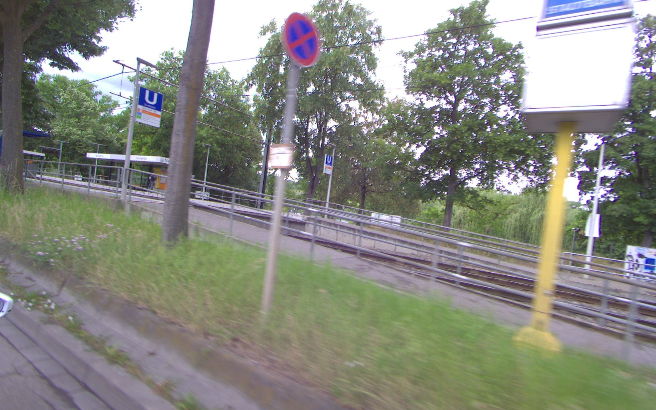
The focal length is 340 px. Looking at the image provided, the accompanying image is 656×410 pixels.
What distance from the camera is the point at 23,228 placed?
16.9 feet

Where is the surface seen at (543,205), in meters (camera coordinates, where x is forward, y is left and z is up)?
(51.81, -32.93, 1.31)

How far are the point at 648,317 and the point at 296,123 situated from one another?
10.3m

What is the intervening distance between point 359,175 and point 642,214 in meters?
19.8

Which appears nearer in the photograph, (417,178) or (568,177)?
(568,177)

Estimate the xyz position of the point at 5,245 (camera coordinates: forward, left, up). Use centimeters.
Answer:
(499, 480, -44)

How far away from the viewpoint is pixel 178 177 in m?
5.17

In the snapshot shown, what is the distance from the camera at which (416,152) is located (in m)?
21.3

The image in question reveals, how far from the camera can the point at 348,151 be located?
2465 centimetres

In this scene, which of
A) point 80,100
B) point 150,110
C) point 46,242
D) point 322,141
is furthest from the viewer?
point 80,100

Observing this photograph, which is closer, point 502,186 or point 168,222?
point 168,222

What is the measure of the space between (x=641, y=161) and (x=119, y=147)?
5721 centimetres

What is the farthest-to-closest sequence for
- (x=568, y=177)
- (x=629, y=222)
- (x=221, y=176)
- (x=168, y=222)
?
(x=221, y=176)
(x=629, y=222)
(x=168, y=222)
(x=568, y=177)

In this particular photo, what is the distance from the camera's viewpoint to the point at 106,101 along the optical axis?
58168 mm

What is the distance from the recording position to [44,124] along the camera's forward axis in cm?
1373

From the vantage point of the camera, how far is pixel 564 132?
132 inches

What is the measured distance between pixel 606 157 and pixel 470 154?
213 inches

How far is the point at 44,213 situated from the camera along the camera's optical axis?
581cm

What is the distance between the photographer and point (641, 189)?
15.0 metres

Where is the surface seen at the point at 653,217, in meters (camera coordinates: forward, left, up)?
(14.59, -14.03, -0.11)

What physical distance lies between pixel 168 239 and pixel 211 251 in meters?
1.00

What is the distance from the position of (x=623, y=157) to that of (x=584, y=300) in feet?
27.5

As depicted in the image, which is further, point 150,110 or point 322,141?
point 322,141
